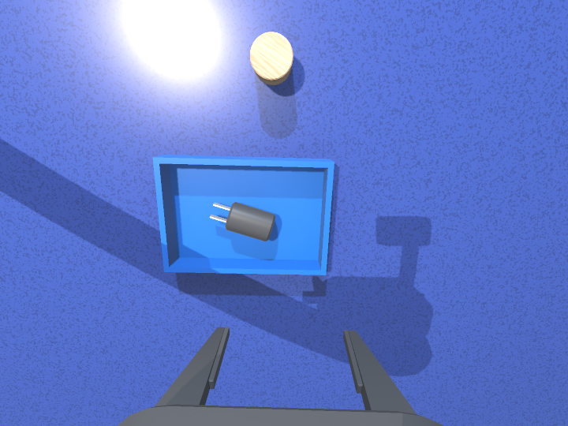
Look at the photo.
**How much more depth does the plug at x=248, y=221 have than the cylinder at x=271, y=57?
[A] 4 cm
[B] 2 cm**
A

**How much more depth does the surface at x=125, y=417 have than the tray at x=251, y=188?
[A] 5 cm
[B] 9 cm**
B

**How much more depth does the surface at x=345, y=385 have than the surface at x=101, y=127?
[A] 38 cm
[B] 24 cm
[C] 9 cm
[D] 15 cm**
C

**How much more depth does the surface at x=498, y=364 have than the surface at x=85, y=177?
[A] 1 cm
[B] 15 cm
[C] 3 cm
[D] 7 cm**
D

